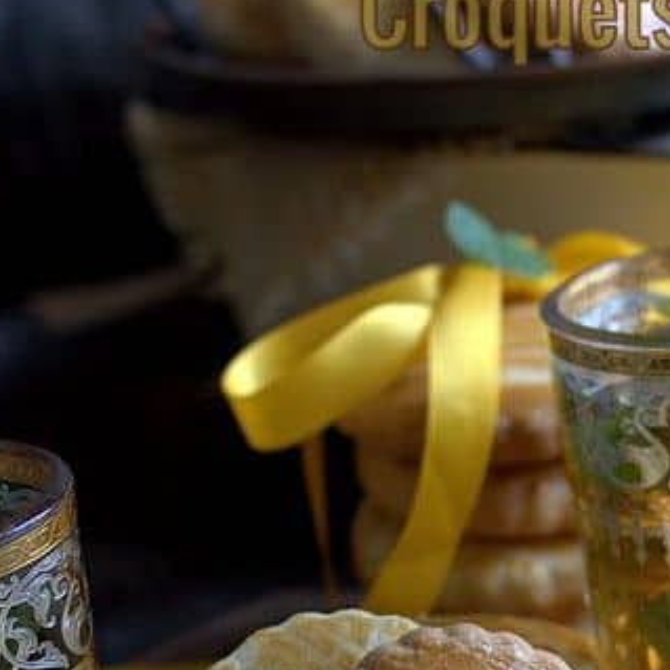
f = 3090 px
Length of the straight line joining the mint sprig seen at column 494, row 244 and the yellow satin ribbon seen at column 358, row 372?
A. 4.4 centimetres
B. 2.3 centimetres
A. 4.4 centimetres

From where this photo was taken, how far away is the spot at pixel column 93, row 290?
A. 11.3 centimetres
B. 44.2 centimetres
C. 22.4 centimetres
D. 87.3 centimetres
D. 87.3 centimetres

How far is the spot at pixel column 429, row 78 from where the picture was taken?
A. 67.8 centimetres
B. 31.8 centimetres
A. 67.8 centimetres

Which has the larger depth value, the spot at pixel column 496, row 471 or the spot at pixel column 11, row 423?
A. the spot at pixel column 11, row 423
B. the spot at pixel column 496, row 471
A. the spot at pixel column 11, row 423

